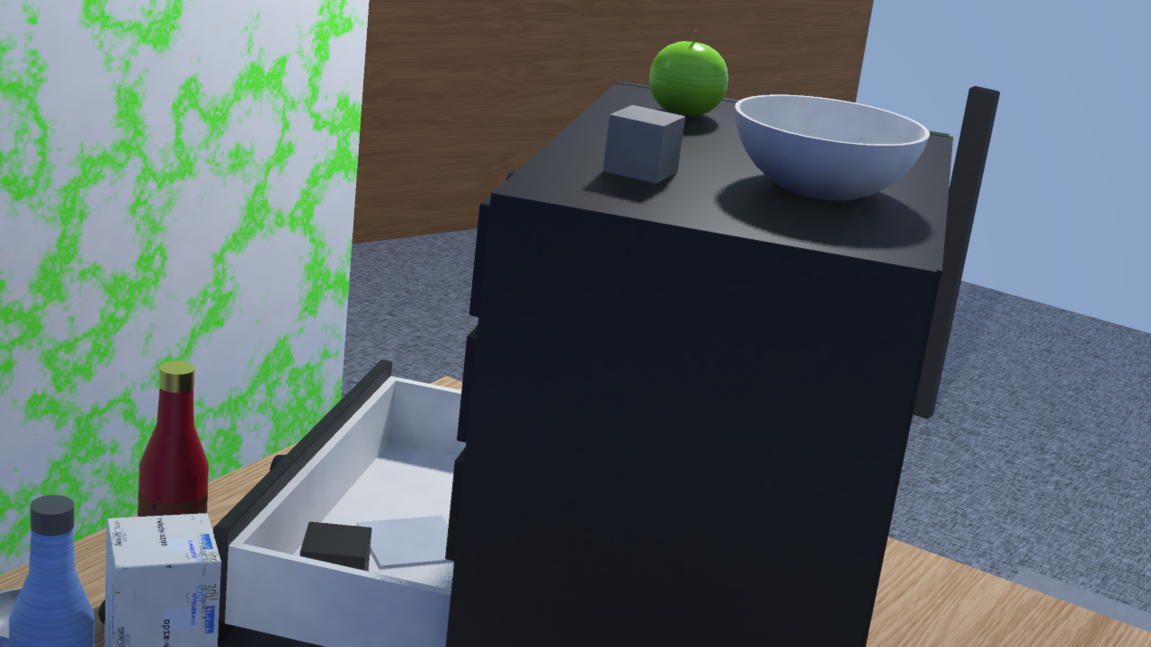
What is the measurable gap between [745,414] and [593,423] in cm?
10.5

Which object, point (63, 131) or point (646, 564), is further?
point (63, 131)

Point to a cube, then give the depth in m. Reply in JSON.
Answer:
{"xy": [643, 144], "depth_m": 1.168}

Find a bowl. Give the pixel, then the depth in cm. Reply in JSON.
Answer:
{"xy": [826, 158], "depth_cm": 113.6}

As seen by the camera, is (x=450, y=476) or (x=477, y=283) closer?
(x=477, y=283)

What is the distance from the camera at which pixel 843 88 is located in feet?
21.495

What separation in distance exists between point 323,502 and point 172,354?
52.2cm

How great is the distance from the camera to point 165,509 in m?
1.445

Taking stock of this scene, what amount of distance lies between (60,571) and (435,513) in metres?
0.391

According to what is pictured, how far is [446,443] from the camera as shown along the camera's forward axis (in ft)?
5.274

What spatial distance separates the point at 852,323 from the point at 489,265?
0.245 metres

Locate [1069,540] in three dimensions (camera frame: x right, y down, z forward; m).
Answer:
(1.160, 0.510, 3.886)

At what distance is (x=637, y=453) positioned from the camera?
3.733 feet

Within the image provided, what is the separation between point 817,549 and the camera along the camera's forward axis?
1.130 m

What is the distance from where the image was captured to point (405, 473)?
1.560 m

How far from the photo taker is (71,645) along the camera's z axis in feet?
3.918

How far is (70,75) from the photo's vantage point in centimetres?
165.0

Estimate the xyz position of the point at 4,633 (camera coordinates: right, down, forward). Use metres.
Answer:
(-0.492, 0.267, 1.424)

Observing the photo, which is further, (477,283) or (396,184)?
(396,184)
